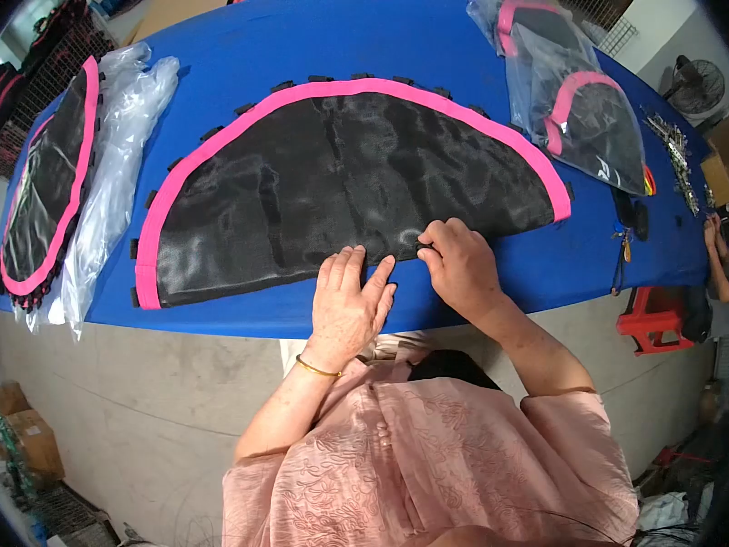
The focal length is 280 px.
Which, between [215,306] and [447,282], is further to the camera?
[215,306]

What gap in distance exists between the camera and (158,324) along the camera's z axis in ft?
1.21

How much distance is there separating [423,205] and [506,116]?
0.30 m

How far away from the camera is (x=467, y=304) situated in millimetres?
320

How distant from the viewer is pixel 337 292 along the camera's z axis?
1.166 feet

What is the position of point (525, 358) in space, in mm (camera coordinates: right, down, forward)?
(210, 111, 311)

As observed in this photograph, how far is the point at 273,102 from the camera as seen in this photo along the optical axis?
1.422 ft

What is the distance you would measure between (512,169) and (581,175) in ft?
0.68

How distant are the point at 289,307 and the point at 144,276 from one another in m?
0.24

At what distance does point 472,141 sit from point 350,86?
247mm

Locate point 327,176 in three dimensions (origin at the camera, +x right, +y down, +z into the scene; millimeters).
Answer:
(-58, -153, 423)

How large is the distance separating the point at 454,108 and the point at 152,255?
0.57m

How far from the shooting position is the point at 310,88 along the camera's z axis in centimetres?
43.7

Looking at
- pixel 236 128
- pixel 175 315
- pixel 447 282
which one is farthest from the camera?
pixel 236 128

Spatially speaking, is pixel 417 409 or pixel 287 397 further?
pixel 287 397

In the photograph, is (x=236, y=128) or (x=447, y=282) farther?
(x=236, y=128)

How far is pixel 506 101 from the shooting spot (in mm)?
466

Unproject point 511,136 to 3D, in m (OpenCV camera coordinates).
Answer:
(0.260, -0.241, 0.403)

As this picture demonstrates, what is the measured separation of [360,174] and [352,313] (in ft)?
0.71

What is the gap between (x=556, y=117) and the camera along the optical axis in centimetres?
39.9

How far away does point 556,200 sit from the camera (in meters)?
0.37

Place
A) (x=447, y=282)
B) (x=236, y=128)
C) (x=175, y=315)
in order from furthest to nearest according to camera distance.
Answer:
(x=236, y=128)
(x=175, y=315)
(x=447, y=282)

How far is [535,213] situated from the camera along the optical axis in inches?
16.01
